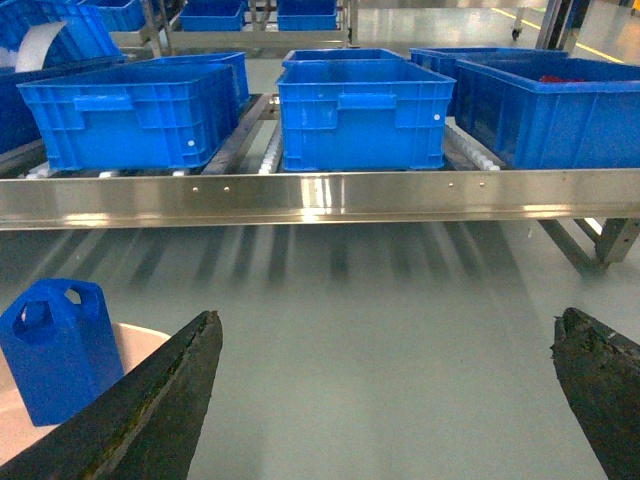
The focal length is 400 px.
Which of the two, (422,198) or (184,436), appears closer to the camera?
(184,436)

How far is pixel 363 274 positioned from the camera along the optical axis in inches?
44.77

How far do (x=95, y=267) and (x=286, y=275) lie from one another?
0.538m

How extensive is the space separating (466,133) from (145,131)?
0.768 m

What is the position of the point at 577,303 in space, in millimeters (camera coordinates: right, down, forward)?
(657, 147, 1049)

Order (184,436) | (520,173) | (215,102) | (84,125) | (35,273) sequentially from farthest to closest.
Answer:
1. (35,273)
2. (215,102)
3. (84,125)
4. (520,173)
5. (184,436)

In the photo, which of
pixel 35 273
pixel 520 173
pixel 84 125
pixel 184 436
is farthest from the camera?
pixel 35 273

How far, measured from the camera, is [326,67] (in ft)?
3.558

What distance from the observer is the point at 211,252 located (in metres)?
1.197

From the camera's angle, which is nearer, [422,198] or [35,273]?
[422,198]

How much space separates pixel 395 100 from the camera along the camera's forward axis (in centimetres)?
71.4

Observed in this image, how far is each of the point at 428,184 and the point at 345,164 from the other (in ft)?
0.577

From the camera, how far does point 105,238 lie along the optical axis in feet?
4.083

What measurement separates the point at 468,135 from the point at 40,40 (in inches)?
45.87

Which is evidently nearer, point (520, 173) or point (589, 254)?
point (520, 173)

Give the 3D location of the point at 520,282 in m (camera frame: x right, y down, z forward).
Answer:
(0.545, 0.099, 1.131)

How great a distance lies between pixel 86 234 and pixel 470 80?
1.204 metres

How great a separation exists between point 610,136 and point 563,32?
0.751m

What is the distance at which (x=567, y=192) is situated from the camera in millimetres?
664

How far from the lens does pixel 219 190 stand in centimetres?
73.4

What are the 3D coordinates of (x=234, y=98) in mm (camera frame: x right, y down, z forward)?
(-251, -403, 1078)

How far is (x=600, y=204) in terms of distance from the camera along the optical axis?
0.683 meters

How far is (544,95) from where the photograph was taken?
2.251 feet
